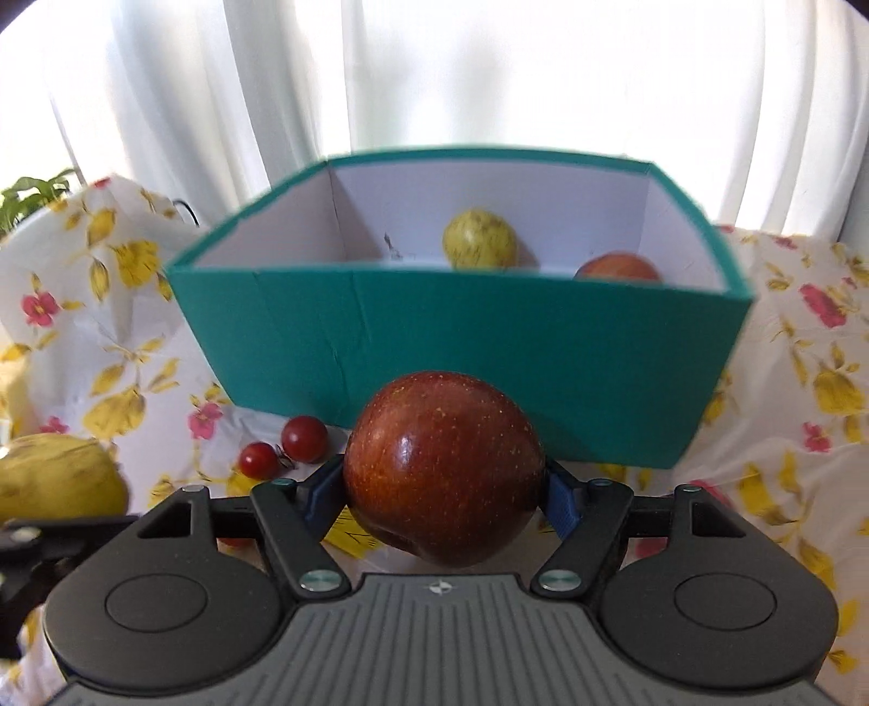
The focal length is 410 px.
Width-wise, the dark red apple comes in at 5 centimetres.
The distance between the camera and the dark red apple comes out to 9 centimetres.
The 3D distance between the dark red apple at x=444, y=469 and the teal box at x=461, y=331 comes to 8 centimetres.
